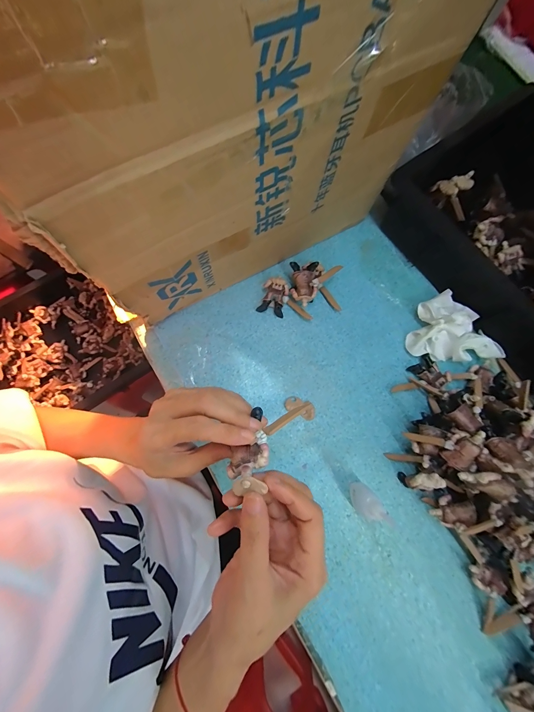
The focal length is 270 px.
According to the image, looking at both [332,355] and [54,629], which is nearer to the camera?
[54,629]

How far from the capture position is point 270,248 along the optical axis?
1.177 ft

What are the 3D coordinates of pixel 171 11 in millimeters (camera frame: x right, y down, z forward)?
(-43, -155, 122)

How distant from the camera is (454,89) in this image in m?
0.38

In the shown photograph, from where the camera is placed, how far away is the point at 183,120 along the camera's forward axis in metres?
0.16

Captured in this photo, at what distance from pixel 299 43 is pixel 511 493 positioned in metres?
0.40

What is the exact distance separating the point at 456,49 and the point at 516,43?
1.873 feet

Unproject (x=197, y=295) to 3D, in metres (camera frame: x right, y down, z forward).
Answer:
(-0.094, -0.082, 0.371)

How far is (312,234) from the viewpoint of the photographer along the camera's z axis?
387mm

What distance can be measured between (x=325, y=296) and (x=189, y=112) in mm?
282

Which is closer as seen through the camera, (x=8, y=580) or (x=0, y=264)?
(x=8, y=580)

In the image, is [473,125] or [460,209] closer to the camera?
[473,125]

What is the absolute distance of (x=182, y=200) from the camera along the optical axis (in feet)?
0.68

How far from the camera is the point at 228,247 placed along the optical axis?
30.1cm

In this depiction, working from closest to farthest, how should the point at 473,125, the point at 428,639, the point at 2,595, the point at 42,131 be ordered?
the point at 42,131
the point at 2,595
the point at 428,639
the point at 473,125

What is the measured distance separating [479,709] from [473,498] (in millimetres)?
226

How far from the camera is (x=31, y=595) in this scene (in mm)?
163

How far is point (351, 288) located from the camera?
0.41 meters

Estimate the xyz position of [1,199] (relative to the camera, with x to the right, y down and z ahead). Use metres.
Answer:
(-0.145, -0.085, 0.148)

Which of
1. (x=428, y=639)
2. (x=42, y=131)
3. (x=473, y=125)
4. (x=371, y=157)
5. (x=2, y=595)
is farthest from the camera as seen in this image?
(x=473, y=125)

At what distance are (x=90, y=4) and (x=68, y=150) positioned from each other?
2.41 inches

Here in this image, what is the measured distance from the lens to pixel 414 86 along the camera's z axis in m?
0.23

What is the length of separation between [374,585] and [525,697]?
0.18m
